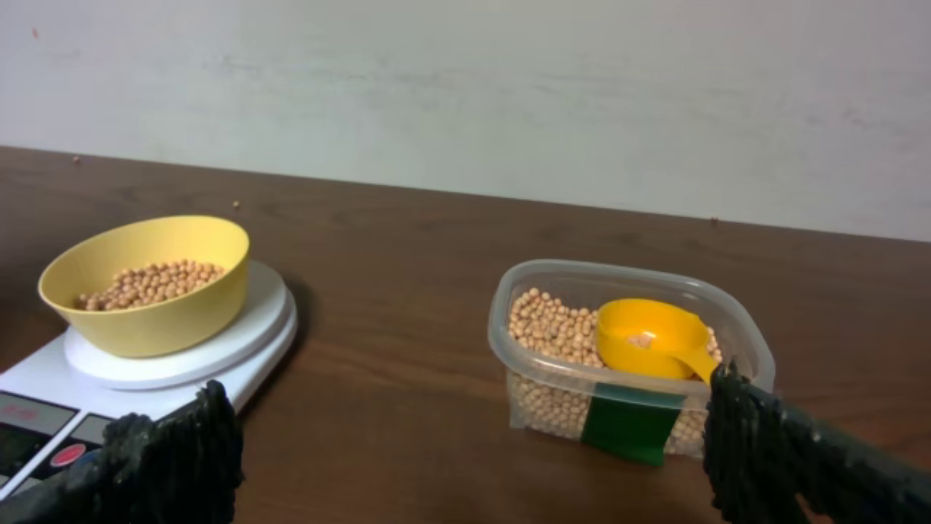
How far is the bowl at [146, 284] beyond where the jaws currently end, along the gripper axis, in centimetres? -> 22.3 centimetres
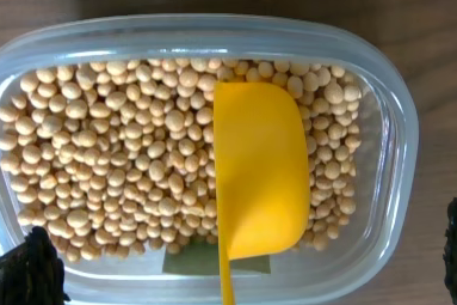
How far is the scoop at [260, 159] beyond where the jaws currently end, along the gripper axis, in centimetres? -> 4.3 centimetres
